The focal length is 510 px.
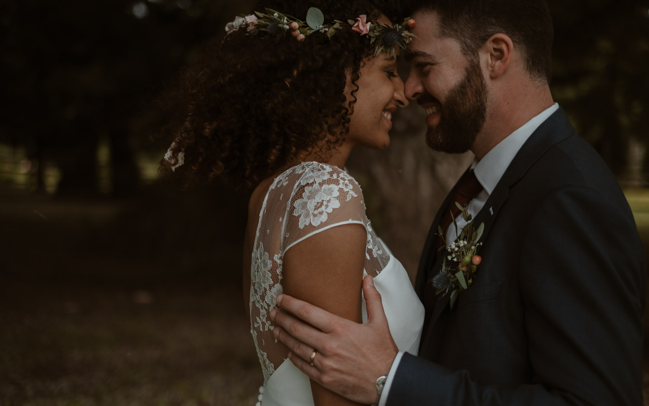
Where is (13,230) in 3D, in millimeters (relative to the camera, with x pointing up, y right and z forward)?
(-722, -8188, 13500)

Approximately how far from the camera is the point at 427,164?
488 centimetres

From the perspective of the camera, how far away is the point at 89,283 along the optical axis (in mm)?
8867

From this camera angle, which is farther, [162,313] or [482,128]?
[162,313]

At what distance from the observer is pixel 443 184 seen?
4820mm

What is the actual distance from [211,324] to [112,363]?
1.49m

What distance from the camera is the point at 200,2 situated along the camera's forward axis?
5.90 metres

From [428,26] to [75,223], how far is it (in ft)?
48.7

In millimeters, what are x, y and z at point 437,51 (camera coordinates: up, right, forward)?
(713, 532, 2420)

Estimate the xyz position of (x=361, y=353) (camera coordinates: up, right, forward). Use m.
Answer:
(-0.50, 0.12, 1.71)

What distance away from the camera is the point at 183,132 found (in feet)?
8.04

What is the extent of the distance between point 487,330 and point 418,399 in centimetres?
36

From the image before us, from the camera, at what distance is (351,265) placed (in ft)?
5.68

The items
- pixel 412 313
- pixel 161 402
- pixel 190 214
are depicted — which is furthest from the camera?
pixel 190 214

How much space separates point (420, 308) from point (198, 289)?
682 centimetres

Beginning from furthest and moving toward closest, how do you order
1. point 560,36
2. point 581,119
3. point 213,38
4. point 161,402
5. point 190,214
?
point 190,214 → point 581,119 → point 560,36 → point 161,402 → point 213,38

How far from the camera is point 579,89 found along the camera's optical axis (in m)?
7.25

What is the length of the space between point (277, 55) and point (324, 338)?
115cm

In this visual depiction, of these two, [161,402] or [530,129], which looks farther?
[161,402]

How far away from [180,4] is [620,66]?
6.34 m

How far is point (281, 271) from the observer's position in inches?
74.7

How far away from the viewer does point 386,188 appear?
201 inches

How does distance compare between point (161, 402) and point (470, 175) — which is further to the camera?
point (161, 402)
